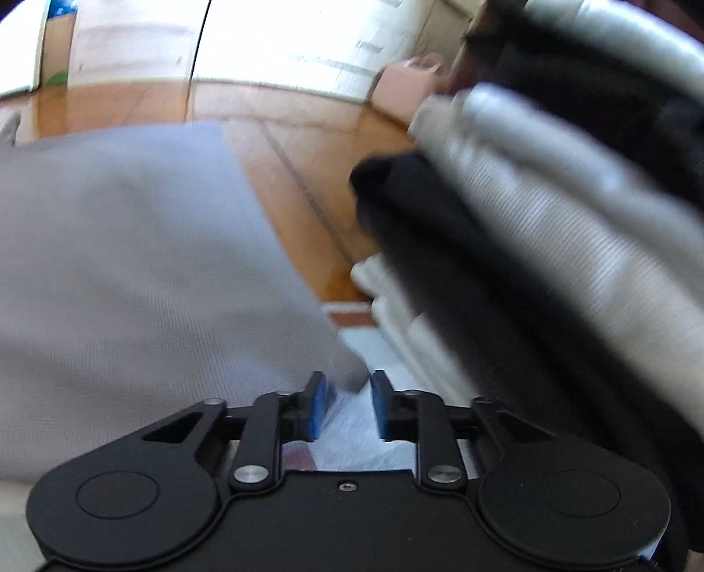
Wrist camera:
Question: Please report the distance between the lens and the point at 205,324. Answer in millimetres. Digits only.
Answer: 215

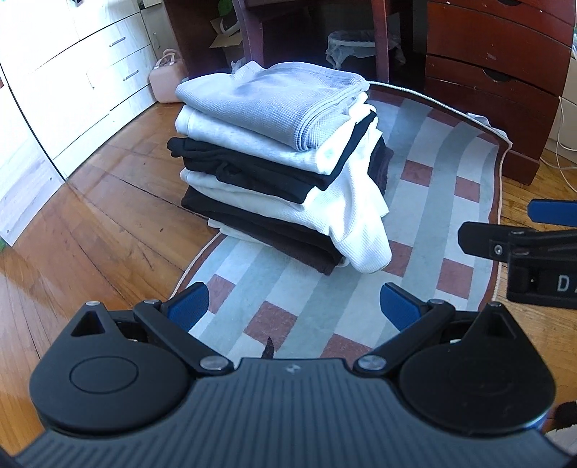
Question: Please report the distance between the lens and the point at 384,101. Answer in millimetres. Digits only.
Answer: 494

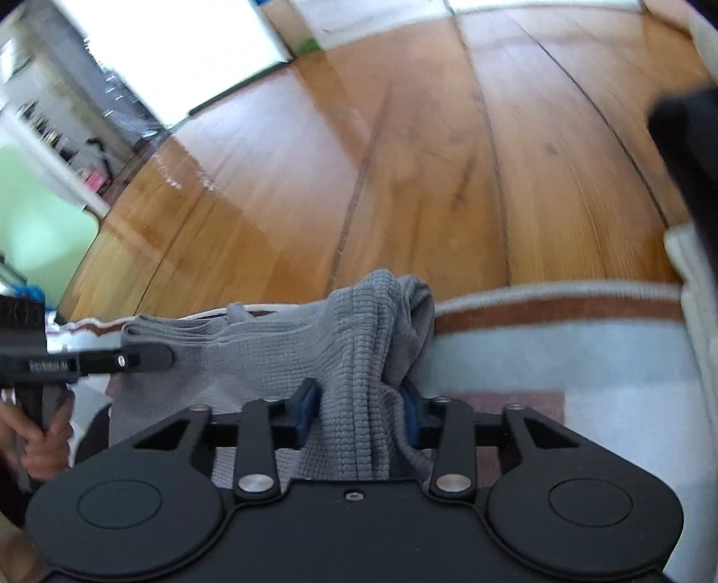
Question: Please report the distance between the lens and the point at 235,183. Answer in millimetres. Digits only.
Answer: 474

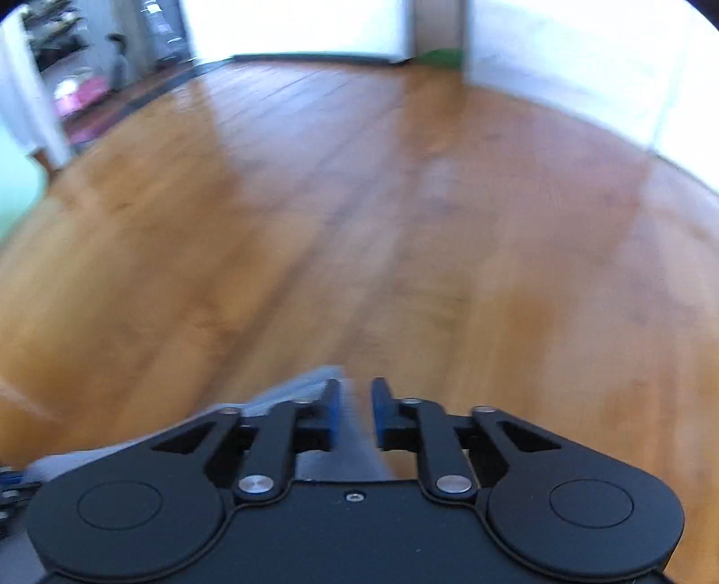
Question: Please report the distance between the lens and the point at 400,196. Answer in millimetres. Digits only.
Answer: 301

